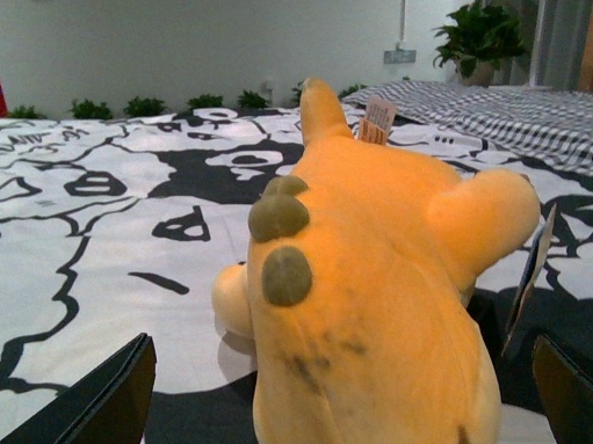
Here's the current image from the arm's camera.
Prompt: Which is the more distant of the toy seen at <373, 313> and pixel <117, 386>? Answer in a sentence.
Response: My answer is the toy seen at <373, 313>.

Prompt: I need the actual distance from pixel <56, 369> to the toy seen at <373, 313>, not the on-screen one. Tell me briefly.
Response: Roughly 8.8in in a straight line.

Prompt: What's the depth to pixel <58, 402>? Tell me briefly.
Response: Around 3.0in.

Prompt: So how far away from us is pixel <407, 119> in this picture? Tell me briefly.
Response: Maybe 40.9in.

Prompt: Could you estimate how far pixel <440, 107> is from the camera? Answer in a sentence.
Response: The camera is 42.6in from pixel <440, 107>.

Prompt: How far is pixel <140, 321> from where the picture was taken? Answer in a sentence.
Response: It's roughly 12.6in from the lens.

Prompt: Check which of pixel <56, 369> and pixel <558, 179> is farther from the camera. Answer in a sentence.
Response: Pixel <558, 179> is the more distant one.

